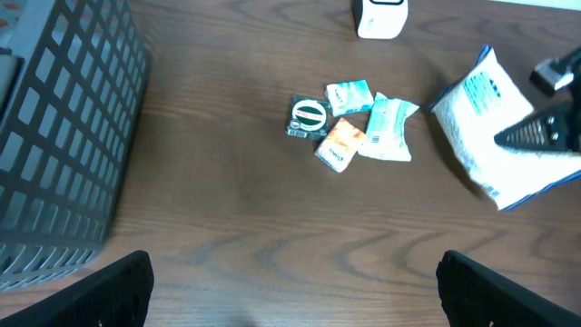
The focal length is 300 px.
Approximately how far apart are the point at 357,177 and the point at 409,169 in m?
0.10

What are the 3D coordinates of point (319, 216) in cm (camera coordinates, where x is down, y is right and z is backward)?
(8.0, 4.0, -45.0)

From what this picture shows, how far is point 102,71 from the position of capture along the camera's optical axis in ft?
1.00

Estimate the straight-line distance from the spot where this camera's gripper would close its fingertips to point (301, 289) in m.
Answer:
0.35

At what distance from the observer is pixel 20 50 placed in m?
0.20

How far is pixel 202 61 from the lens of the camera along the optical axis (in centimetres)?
51.4

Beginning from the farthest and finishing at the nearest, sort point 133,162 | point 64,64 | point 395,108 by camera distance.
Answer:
point 395,108 → point 133,162 → point 64,64

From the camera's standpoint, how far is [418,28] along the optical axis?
61.3 centimetres

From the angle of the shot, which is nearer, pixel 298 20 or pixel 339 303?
pixel 339 303

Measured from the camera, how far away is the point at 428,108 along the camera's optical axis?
0.55m

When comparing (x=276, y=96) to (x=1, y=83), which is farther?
(x=276, y=96)

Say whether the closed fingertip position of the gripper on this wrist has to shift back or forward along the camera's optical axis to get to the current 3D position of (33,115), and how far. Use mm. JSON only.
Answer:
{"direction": "forward", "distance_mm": 118}

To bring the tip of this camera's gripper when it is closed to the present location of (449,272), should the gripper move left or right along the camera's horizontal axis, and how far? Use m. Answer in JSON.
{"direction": "right", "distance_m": 0.048}

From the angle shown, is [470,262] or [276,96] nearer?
[470,262]

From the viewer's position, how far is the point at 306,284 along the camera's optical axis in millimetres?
415

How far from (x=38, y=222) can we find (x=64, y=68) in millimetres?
128

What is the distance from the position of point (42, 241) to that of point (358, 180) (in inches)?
15.54

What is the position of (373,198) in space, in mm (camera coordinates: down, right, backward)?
(55, 129, -472)

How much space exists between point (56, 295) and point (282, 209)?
38.6 centimetres

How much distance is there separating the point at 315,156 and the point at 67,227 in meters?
0.33

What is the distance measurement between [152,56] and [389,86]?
427 millimetres

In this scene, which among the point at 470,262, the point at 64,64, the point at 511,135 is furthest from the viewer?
the point at 511,135

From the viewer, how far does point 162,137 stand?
1.503 feet

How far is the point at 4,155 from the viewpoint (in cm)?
19.0

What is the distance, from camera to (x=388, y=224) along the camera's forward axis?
1.511ft

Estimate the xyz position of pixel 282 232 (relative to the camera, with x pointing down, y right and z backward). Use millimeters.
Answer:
(100, -15, -435)

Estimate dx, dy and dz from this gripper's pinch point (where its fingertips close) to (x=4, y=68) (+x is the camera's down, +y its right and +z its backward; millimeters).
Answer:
(-95, -183, -92)
